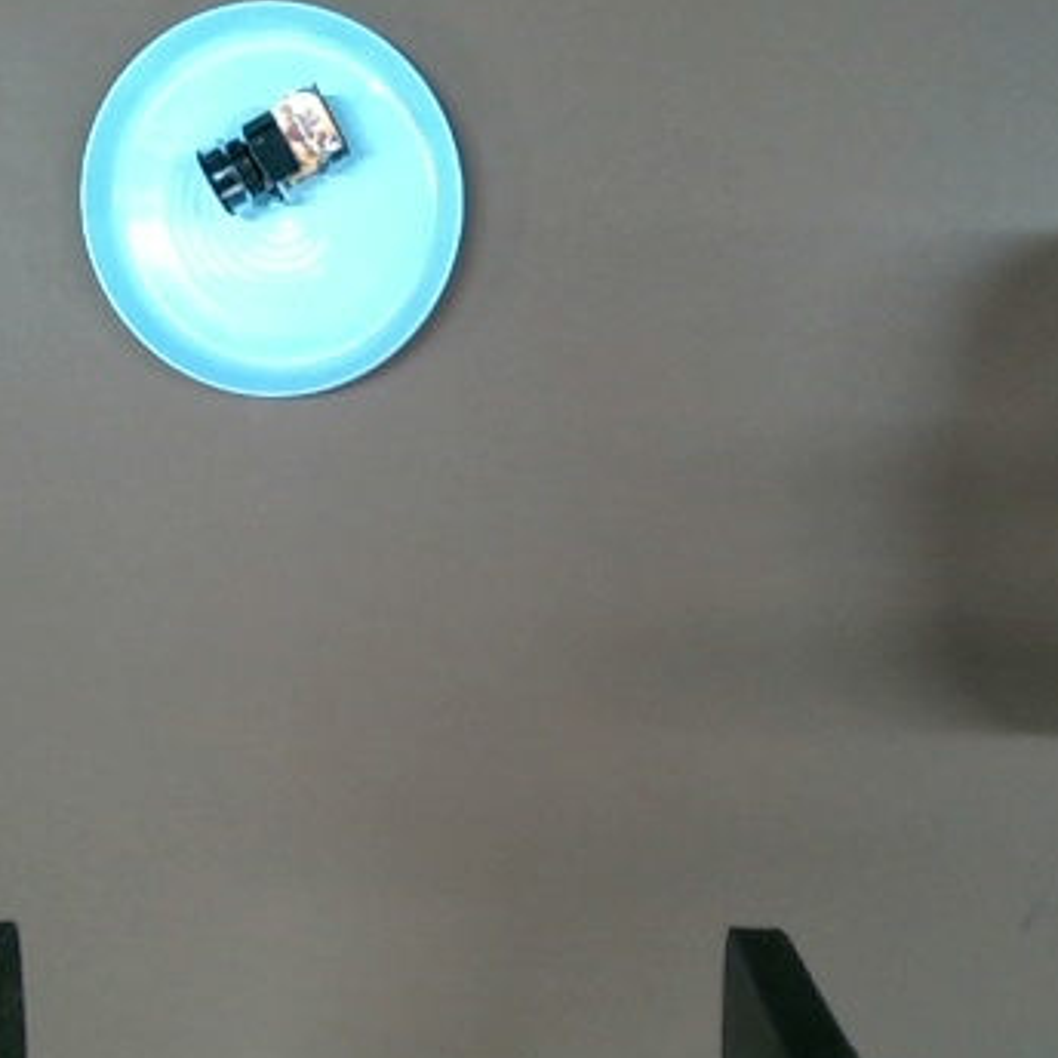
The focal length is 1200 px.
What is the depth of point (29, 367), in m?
0.61
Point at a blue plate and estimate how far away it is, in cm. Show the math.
Pixel: (287, 296)
Opposite edges: (133, 59), (409, 336)
Apparent span = √((409 - 133)² + (336 - 59)²) = 391 px
Actual span ≈ 18.4 cm
Distance from the camera = focal length · actual span / apparent span = 1200 · 18.4 / 391 = 56.5 cm
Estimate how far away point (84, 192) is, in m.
0.57
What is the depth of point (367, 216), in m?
0.58
